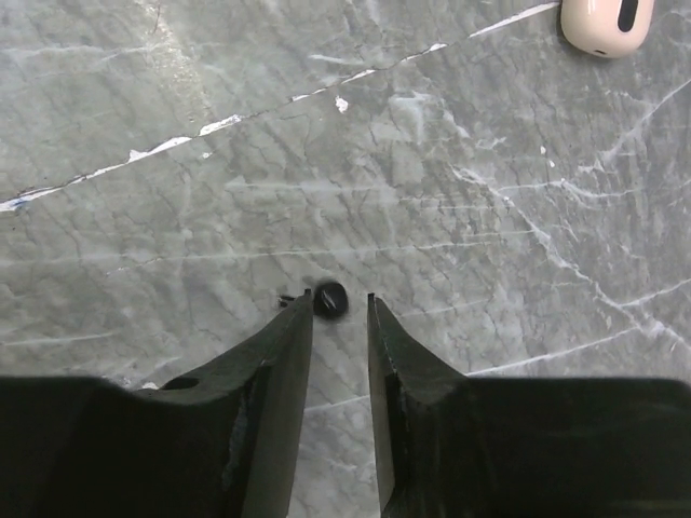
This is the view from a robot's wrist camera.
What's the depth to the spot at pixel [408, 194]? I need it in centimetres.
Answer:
~20.4 centimetres
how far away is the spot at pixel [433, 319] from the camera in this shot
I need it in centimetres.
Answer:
~22.3 centimetres
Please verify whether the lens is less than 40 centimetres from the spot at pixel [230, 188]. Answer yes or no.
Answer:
yes
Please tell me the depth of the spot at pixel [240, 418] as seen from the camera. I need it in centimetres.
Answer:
~6.3 centimetres
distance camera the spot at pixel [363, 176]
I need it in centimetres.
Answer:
~19.3 centimetres
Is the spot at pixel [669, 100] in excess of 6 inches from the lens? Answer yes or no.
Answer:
yes
